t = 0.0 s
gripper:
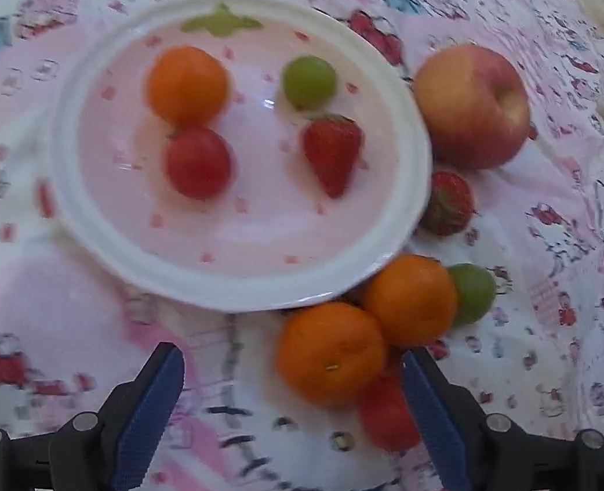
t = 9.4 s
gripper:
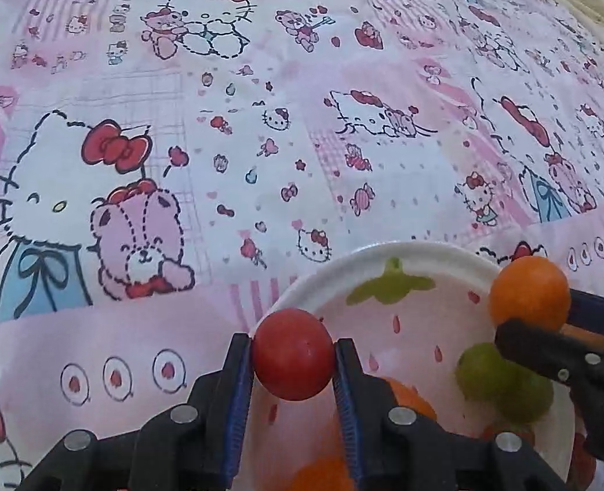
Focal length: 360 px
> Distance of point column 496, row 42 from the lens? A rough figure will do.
32 centimeters
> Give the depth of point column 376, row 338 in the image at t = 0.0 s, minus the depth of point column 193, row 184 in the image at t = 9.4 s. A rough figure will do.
-4 centimeters
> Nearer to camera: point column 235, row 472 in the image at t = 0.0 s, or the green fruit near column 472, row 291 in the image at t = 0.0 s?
point column 235, row 472 in the image at t = 0.0 s
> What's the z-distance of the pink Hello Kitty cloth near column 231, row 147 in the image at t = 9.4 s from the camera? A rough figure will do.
19 centimeters
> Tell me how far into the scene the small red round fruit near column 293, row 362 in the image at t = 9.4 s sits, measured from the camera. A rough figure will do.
10 centimeters
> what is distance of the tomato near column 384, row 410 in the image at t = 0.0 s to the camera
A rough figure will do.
12 centimeters
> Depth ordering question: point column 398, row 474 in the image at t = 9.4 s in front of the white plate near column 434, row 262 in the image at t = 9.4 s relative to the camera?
yes
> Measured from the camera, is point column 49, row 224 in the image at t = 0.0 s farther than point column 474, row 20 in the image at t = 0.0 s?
no
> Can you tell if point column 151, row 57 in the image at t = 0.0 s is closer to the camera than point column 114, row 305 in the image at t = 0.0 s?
no
